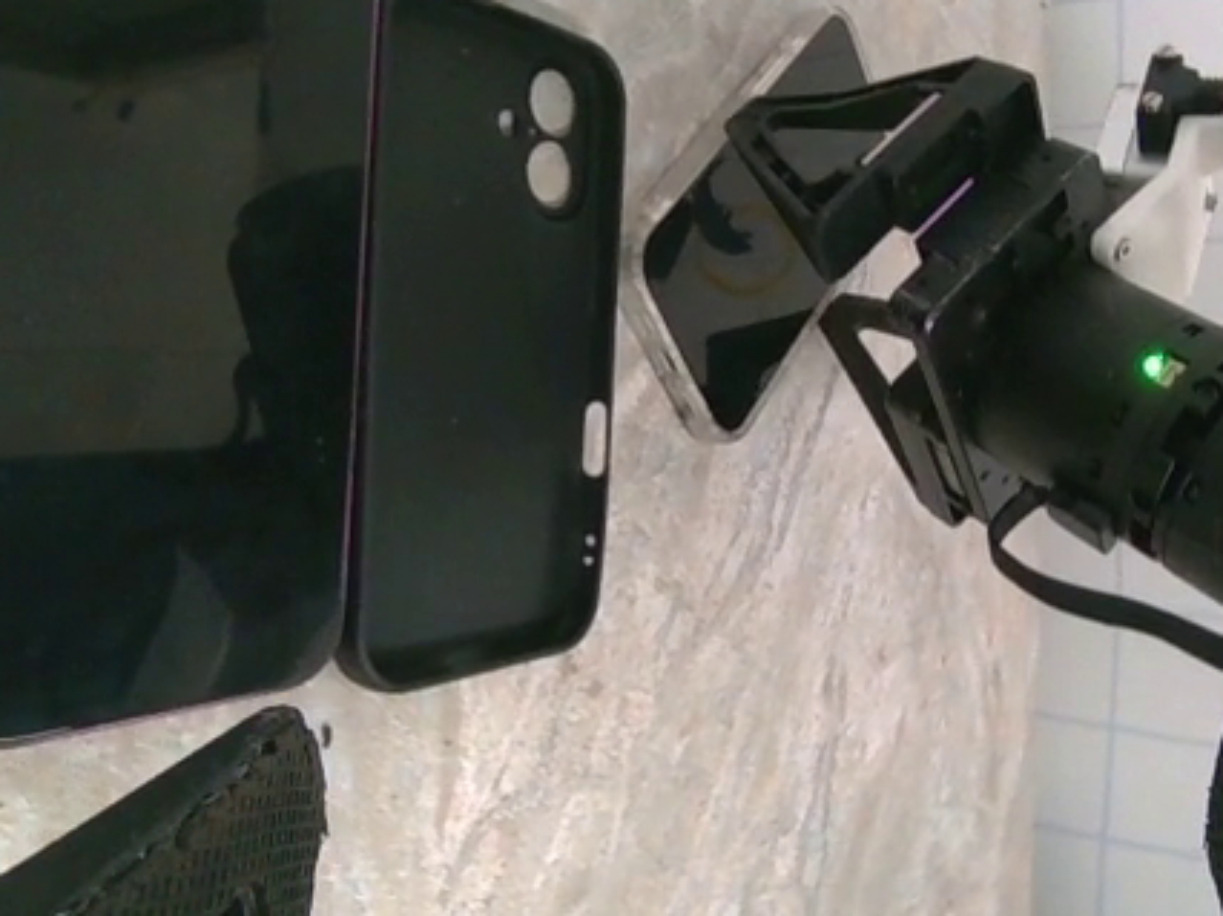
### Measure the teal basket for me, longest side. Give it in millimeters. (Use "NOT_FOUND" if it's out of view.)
NOT_FOUND

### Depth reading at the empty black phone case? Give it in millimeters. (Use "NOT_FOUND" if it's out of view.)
Its depth is about 258 mm.

